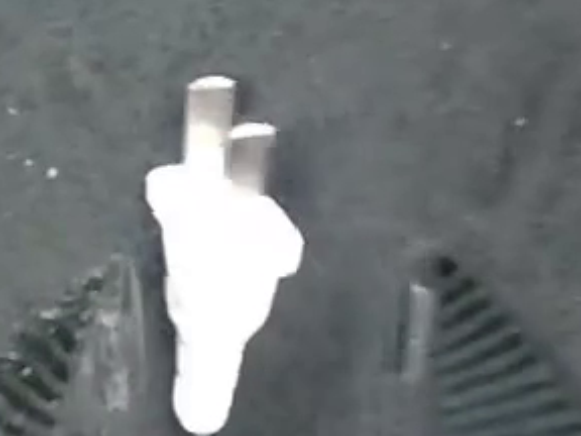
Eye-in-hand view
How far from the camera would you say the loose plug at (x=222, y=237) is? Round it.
5 inches

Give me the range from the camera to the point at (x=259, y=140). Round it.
5 inches

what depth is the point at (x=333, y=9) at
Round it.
5 inches

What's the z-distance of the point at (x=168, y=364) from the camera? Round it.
5 inches

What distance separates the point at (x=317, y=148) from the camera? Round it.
5 inches

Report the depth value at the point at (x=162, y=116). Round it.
5 inches

